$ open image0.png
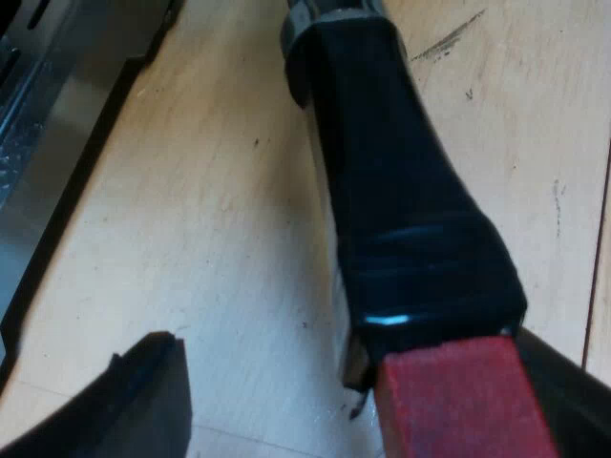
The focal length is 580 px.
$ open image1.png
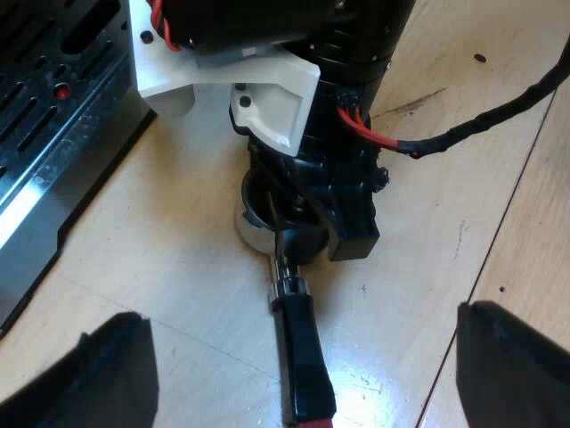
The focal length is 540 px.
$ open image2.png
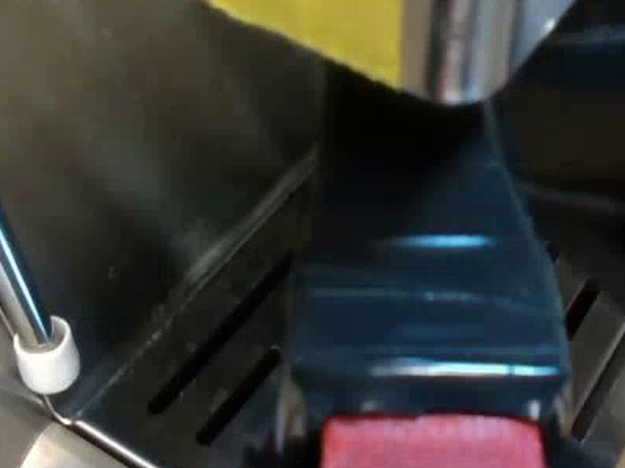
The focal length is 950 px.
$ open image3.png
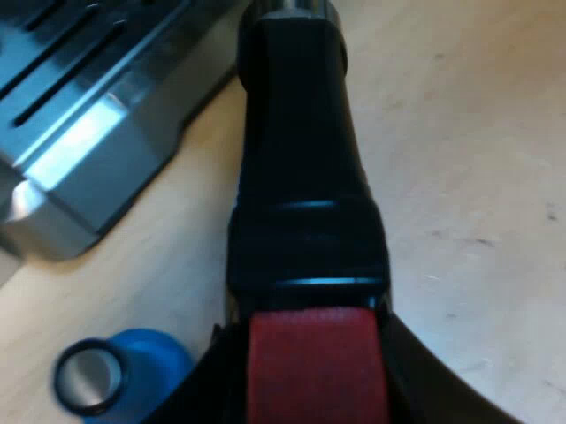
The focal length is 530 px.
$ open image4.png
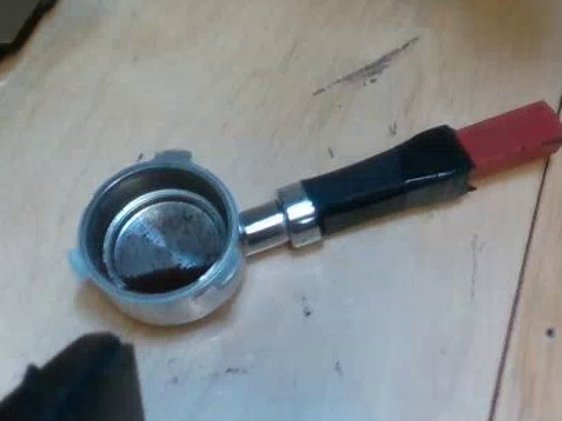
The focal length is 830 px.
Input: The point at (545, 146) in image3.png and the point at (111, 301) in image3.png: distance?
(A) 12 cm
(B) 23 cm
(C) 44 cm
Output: B
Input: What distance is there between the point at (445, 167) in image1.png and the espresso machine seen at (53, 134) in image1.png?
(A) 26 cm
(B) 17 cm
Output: A
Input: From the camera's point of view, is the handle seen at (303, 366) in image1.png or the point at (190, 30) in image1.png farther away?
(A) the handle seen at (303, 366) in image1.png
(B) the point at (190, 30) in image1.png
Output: A
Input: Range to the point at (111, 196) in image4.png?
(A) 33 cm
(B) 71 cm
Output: A
